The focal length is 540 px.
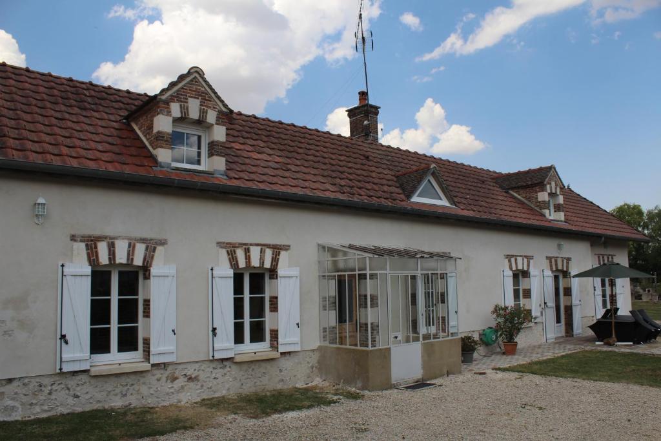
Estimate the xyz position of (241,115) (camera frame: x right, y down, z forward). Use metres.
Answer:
(-2.03, -2.37, 12.17)

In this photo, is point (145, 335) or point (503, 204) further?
point (503, 204)

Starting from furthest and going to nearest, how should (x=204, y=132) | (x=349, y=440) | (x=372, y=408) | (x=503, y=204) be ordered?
(x=503, y=204) > (x=204, y=132) > (x=372, y=408) > (x=349, y=440)

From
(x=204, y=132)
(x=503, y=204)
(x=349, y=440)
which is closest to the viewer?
(x=349, y=440)

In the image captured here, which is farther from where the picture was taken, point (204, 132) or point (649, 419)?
point (204, 132)

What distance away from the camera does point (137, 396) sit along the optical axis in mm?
7734

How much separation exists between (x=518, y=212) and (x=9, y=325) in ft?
42.3

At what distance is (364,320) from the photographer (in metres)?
9.30

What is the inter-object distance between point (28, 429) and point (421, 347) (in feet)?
21.2

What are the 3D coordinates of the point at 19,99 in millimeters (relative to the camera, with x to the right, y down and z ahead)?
(-4966, -1924, 8555)

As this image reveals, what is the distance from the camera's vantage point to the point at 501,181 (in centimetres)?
1748

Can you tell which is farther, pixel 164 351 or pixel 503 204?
pixel 503 204

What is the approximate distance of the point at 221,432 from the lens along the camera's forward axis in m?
6.66

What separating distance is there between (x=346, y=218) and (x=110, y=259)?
182 inches

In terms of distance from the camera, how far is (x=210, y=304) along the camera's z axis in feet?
28.1

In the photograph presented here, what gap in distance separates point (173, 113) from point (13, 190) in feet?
9.10

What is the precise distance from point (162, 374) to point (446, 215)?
7.10m

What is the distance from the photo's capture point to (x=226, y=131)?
11125 mm

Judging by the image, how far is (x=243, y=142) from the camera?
10930 millimetres

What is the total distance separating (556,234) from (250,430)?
12.2m

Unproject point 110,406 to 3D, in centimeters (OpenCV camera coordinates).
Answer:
(-306, 259, 748)

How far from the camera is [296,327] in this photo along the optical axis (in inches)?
375

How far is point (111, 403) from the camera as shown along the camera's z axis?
7.50m
